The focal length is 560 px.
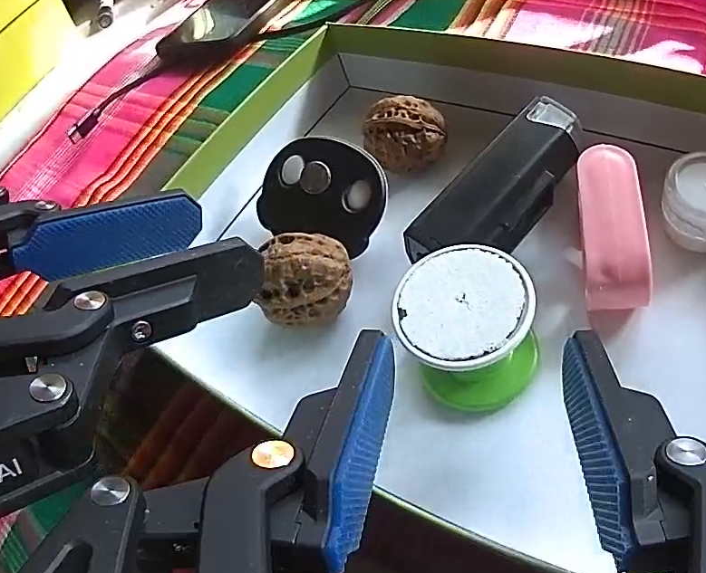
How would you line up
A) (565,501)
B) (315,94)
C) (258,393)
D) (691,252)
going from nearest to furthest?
(565,501), (691,252), (258,393), (315,94)

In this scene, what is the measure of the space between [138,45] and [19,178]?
0.133m

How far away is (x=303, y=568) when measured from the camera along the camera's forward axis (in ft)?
0.243

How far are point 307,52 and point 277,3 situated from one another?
126 millimetres

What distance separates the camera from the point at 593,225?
13.7 cm

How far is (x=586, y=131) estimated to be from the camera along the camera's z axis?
18.2cm

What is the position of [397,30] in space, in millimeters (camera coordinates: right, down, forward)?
(15, -98, 199)

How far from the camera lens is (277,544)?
0.240ft

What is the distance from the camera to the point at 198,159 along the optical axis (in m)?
0.192

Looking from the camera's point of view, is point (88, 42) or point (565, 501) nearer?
point (565, 501)

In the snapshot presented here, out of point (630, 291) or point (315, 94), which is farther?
point (315, 94)

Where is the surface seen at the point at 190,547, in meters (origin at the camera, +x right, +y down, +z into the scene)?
(-0.026, 0.040, 0.077)

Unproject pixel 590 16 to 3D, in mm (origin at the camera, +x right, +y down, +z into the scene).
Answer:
(110, -128, 225)

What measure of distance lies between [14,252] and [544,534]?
6.03 inches

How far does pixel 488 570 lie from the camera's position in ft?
0.399

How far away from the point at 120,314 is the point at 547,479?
107 mm

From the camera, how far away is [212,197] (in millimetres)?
203

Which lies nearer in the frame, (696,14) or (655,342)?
(655,342)

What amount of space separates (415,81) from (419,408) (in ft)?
0.437

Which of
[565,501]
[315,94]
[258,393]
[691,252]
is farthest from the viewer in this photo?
[315,94]

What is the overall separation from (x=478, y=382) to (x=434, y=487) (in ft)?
0.100

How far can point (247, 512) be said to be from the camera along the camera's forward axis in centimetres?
7.4

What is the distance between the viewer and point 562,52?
163 mm
